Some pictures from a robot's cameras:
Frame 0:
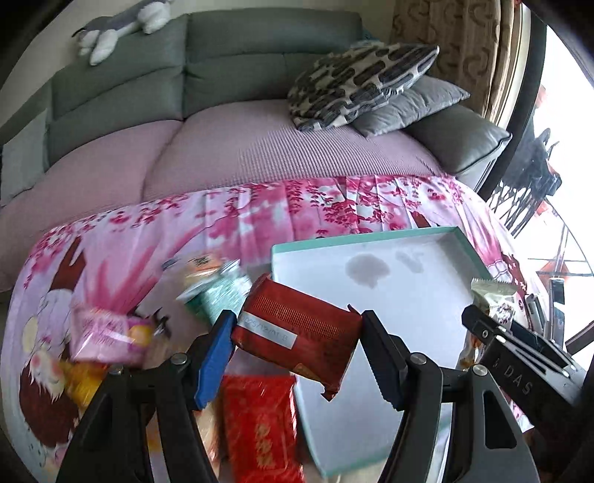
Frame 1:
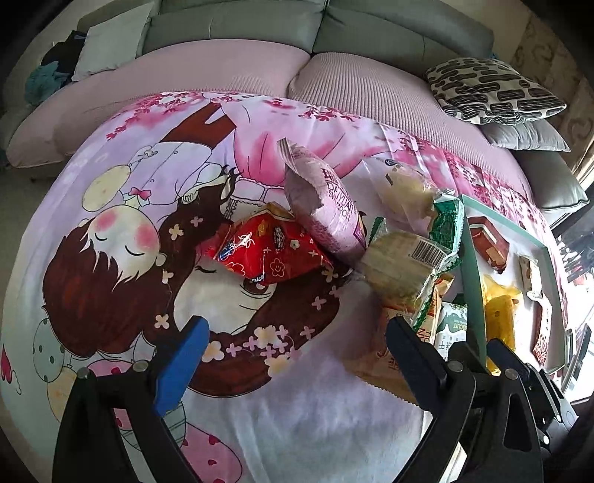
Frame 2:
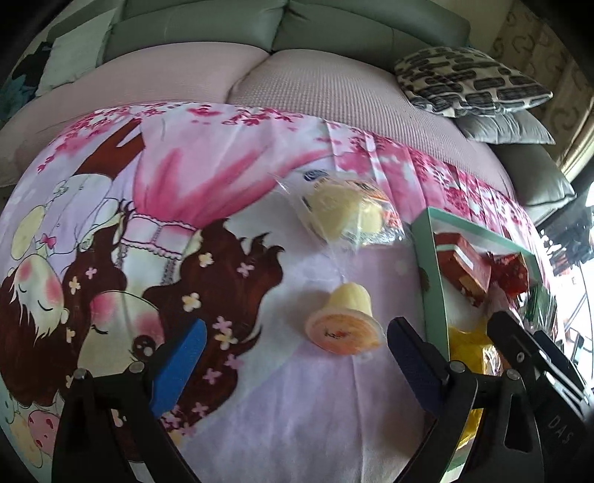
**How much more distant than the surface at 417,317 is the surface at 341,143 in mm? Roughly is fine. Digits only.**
86

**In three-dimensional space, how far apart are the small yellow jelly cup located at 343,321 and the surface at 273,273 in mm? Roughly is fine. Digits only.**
60

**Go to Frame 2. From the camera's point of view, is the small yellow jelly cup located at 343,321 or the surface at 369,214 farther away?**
surface at 369,214

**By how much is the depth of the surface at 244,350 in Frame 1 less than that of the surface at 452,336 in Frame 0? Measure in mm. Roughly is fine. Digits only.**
65

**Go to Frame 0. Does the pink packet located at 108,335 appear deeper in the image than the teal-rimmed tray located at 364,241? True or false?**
False.

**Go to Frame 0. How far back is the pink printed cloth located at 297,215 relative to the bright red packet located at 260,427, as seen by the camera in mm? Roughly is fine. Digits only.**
185

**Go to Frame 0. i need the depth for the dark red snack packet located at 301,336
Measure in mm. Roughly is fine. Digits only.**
106

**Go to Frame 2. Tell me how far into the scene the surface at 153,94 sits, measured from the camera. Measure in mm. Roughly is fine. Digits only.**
265

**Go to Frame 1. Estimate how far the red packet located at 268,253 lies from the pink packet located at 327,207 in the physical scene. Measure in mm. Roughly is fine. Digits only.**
51

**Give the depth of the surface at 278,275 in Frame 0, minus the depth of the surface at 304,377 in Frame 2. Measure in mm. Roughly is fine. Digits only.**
123

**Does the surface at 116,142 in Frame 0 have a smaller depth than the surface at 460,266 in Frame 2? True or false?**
False.

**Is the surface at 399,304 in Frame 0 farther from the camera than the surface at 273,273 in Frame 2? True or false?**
True.

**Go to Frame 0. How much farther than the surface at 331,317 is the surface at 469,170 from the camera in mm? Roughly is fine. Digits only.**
363

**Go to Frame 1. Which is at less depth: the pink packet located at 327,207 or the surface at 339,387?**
pink packet located at 327,207

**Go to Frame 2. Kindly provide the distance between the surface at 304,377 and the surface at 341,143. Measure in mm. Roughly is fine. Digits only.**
247

